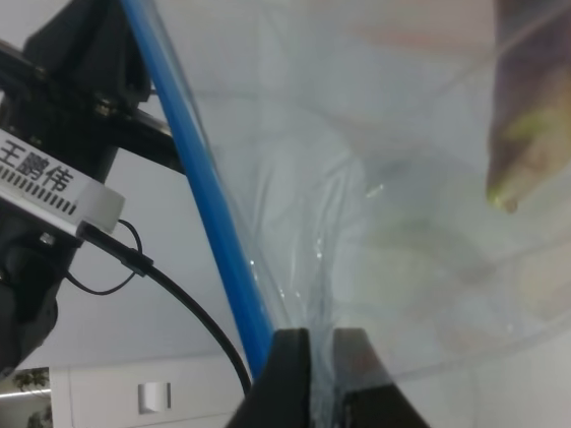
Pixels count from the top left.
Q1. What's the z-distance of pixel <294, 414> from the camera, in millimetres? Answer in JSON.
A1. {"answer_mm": 86}

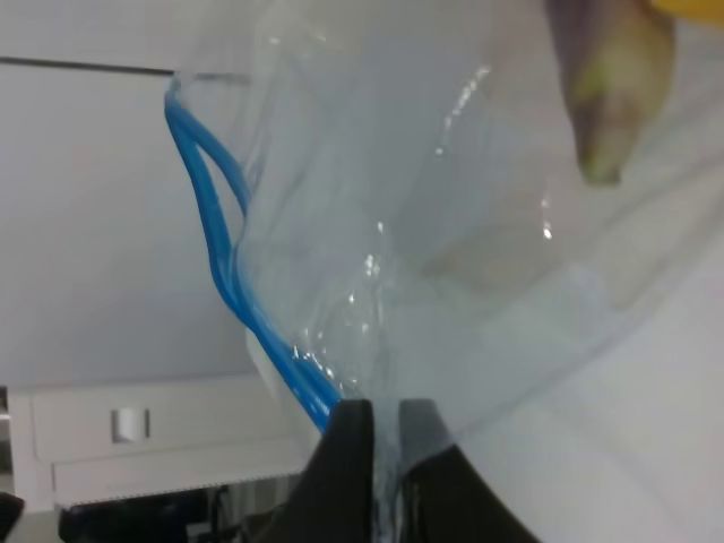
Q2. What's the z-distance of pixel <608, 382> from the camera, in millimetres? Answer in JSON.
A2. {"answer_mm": 254}

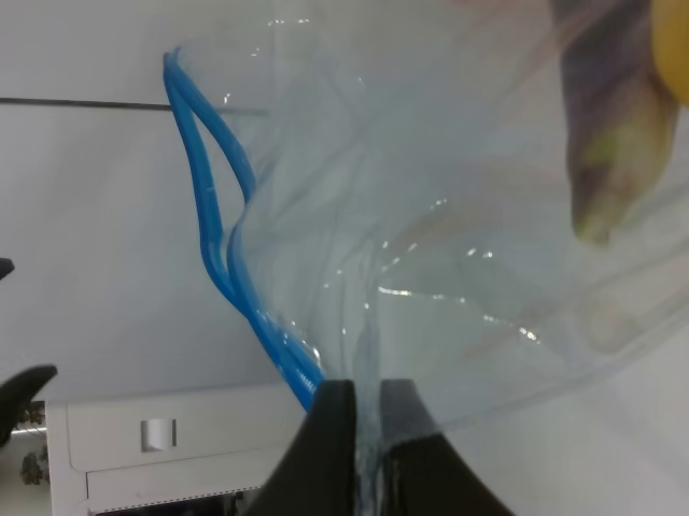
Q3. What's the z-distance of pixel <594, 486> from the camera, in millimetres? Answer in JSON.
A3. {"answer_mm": 286}

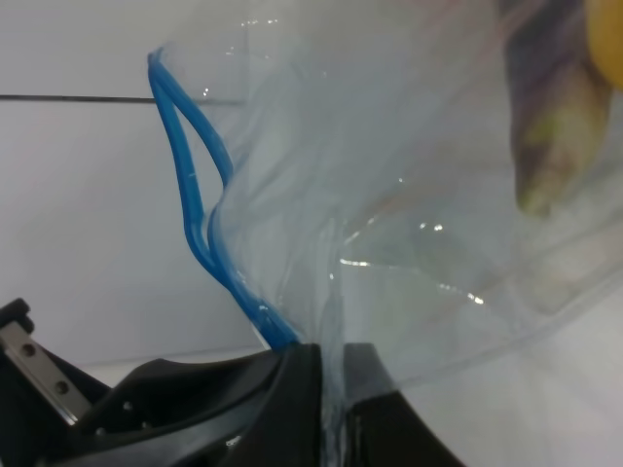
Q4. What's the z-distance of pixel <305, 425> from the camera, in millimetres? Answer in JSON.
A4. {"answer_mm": 85}

